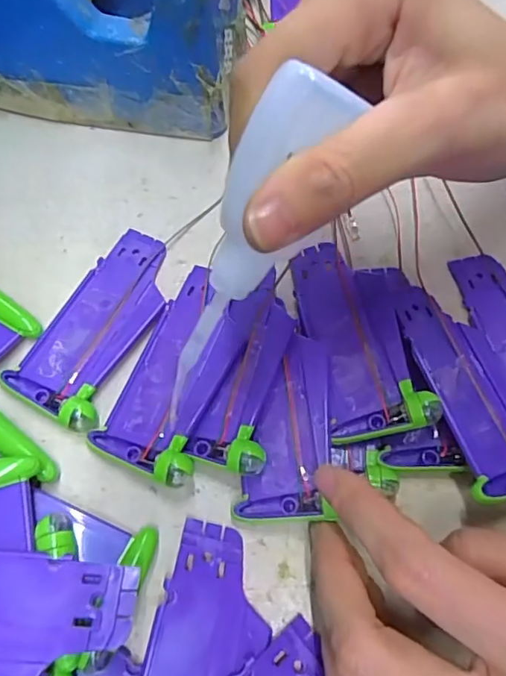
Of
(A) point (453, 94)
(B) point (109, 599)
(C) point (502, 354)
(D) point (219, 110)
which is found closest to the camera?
(A) point (453, 94)

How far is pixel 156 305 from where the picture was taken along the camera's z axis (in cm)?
23.0

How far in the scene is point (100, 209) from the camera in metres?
0.255

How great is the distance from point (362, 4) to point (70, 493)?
0.614ft

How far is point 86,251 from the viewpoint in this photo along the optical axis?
0.245 metres

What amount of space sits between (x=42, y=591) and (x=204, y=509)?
0.061 metres

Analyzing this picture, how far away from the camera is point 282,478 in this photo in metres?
0.201

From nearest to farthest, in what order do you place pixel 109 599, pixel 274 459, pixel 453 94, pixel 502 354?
pixel 453 94
pixel 109 599
pixel 274 459
pixel 502 354

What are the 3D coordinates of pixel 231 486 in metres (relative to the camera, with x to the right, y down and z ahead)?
(-0.009, 0.055, 0.207)

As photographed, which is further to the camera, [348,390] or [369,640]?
[348,390]

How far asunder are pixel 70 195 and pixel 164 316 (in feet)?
0.278

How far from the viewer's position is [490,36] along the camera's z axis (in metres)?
0.137

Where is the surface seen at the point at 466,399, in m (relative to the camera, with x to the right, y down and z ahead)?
(0.083, 0.023, 0.211)

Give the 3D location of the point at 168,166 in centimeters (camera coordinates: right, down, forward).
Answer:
(-4.3, -8.9, 26.7)

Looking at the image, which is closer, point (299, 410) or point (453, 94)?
point (453, 94)

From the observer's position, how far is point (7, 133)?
0.884 feet

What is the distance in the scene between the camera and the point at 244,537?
201 millimetres

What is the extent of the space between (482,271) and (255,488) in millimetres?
142

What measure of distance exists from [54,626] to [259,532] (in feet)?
0.244

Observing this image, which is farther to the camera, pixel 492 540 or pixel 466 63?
pixel 492 540

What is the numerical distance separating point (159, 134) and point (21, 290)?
107 mm

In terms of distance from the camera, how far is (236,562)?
19.4cm

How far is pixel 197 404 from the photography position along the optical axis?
0.695 ft
